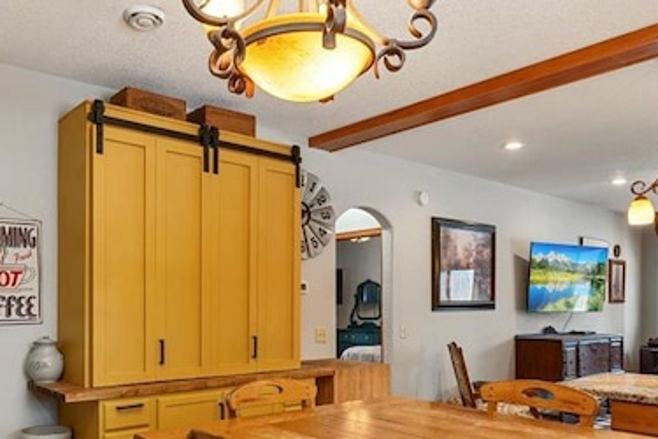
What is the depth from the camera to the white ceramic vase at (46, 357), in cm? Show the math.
Edge pixels: (44, 336), (44, 383)
Real span across the line of sight ≈ 25.7 cm
Span in pixels = 383 - 336 = 47 px
Focal length ≈ 590 px
Distance from the camera = focal length × real span / span in pixels = 590 × 25.7 / 47 = 322.6 cm
